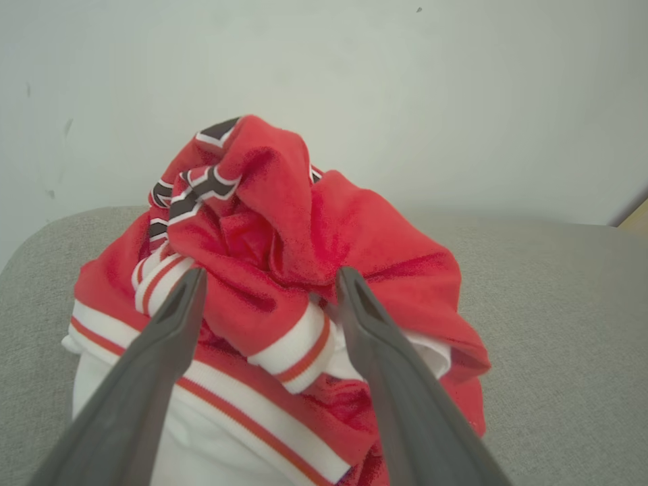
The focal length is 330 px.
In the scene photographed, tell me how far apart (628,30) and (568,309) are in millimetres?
416

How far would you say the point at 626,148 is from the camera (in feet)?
2.051

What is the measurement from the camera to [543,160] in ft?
1.911

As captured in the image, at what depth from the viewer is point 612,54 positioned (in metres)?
0.478

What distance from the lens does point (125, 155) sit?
0.361 m

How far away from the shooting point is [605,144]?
0.601m

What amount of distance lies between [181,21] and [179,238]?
290 mm

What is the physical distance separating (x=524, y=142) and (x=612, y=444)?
46.0 centimetres

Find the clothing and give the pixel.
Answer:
[282,244]

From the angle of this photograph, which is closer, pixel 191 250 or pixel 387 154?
pixel 191 250

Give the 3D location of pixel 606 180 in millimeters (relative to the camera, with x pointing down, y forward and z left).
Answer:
(-118, 672, -535)

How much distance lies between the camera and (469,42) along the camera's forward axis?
41.1 centimetres

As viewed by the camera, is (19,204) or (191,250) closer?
(191,250)

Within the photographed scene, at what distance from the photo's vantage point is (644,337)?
0.293m

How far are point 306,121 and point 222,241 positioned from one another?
1.062ft

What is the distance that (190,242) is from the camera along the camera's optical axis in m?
0.119

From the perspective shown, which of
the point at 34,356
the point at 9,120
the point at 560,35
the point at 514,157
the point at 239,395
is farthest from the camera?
the point at 514,157

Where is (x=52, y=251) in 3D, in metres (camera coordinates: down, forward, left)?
(0.005, 0.203, 0.189)
